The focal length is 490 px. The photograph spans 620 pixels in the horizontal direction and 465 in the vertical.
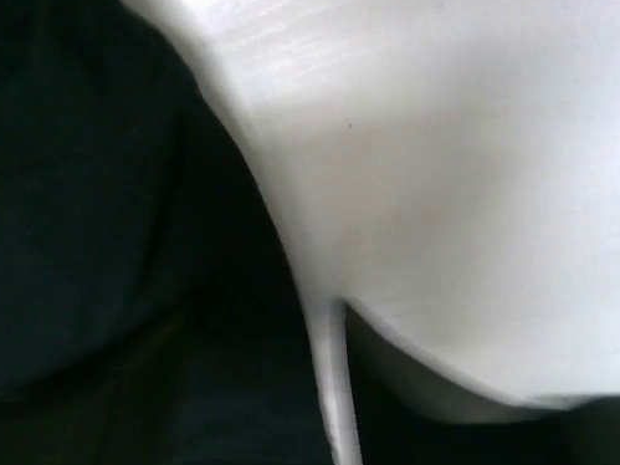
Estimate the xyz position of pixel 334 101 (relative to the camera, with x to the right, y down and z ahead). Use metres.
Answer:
(0.005, -0.028, 0.107)

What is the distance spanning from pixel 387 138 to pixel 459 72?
2.0cm

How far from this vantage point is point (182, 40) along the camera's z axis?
0.331 ft

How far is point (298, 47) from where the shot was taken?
10.0cm

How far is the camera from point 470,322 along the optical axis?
150 millimetres

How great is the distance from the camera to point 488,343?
0.511 feet

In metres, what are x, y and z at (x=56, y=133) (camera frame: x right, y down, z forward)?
(-0.062, -0.024, 0.117)

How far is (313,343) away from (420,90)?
8.8 cm

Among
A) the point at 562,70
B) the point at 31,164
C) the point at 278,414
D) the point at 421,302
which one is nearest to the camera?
the point at 562,70

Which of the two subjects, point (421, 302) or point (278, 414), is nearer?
point (421, 302)

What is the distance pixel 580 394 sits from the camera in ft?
0.557

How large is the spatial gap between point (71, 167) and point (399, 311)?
10.1 centimetres

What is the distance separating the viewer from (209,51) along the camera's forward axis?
10.1 cm

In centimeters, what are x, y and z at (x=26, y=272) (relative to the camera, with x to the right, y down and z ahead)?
(-8.7, 1.2, 14.4)

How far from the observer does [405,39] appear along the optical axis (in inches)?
3.87

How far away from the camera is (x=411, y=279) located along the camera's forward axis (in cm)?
14.0

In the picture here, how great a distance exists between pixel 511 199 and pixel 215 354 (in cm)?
10.1

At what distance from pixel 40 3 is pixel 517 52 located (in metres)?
0.097

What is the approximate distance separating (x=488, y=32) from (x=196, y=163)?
7.0 cm

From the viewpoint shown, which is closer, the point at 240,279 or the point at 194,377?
the point at 240,279

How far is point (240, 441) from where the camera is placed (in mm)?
180

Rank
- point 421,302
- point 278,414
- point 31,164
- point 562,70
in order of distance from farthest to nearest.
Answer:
point 278,414, point 421,302, point 31,164, point 562,70

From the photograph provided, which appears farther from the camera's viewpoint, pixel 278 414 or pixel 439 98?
pixel 278 414
